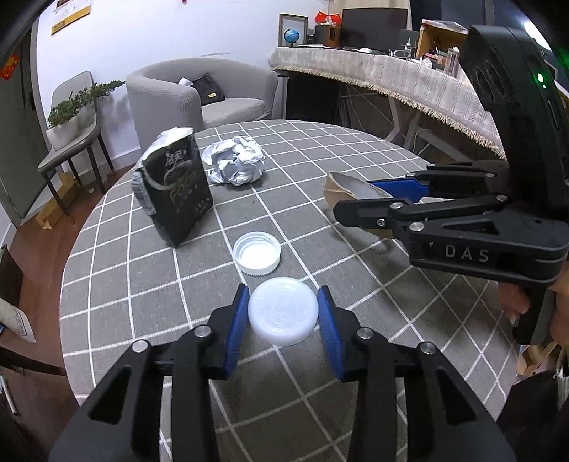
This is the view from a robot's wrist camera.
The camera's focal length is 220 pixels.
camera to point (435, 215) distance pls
0.083 m
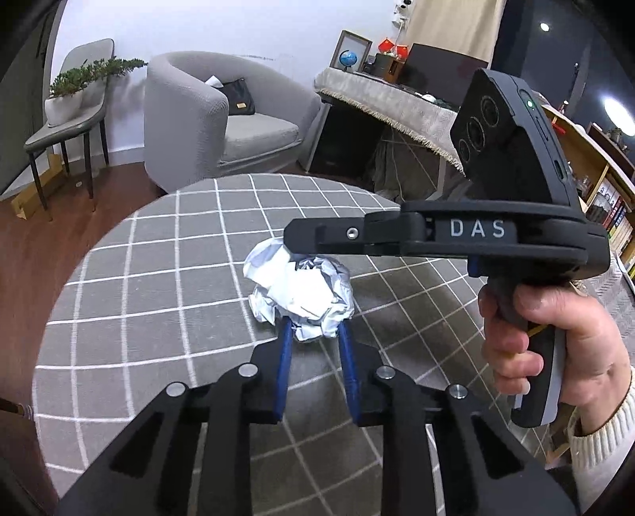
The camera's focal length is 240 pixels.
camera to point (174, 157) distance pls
0.695 m
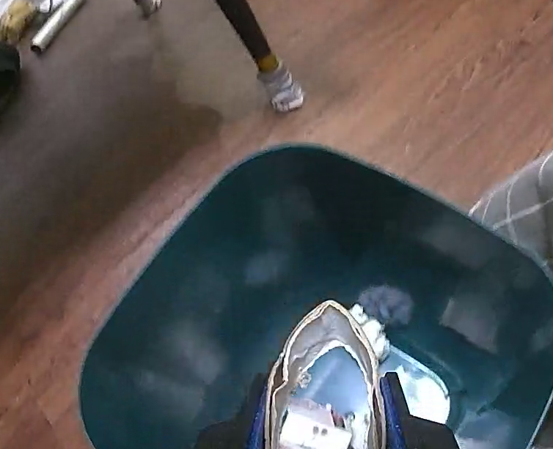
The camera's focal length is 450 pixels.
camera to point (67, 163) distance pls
0.747 m
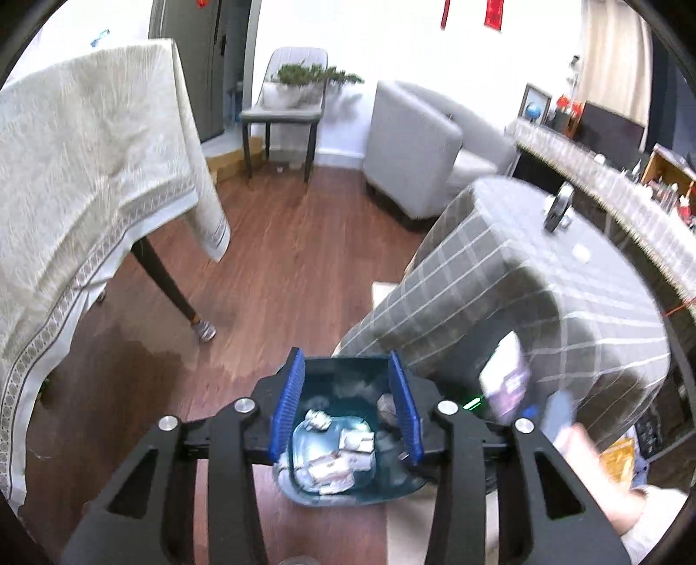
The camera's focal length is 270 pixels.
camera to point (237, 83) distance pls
1.969 m
